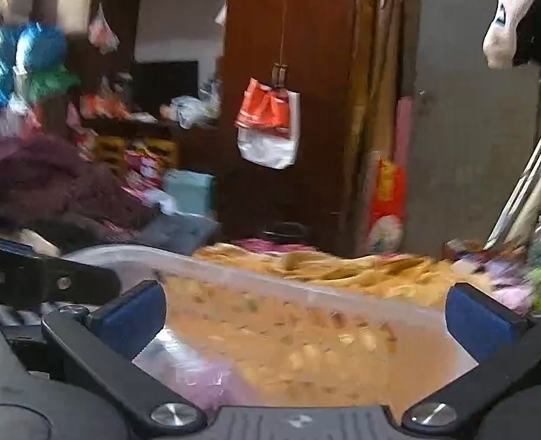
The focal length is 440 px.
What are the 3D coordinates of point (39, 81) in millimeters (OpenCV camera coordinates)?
(-1644, -930, 2696)

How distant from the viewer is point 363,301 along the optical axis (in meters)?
0.28

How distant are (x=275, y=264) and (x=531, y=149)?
6.111ft

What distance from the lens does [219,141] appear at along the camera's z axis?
2584mm

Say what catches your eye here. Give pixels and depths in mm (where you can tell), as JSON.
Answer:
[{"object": "brown wardrobe", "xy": [288, 52], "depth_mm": 2306}, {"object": "basket", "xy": [252, 277]}]

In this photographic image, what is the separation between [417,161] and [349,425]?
8.549 ft

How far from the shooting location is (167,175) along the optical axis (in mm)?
2634

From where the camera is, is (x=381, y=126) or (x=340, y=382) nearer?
(x=340, y=382)

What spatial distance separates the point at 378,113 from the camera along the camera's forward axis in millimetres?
2493

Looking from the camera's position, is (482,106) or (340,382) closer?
(340,382)

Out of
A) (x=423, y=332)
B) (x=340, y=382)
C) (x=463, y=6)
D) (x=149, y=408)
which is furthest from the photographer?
(x=463, y=6)

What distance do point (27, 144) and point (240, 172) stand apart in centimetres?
144.2

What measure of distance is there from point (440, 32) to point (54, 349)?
103.75 inches

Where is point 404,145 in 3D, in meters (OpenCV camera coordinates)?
(0.787, -0.434, 2.501)

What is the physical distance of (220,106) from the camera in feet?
8.30

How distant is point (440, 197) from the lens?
248.0 centimetres

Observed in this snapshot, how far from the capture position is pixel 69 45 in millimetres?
2909

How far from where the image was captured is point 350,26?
7.050 ft
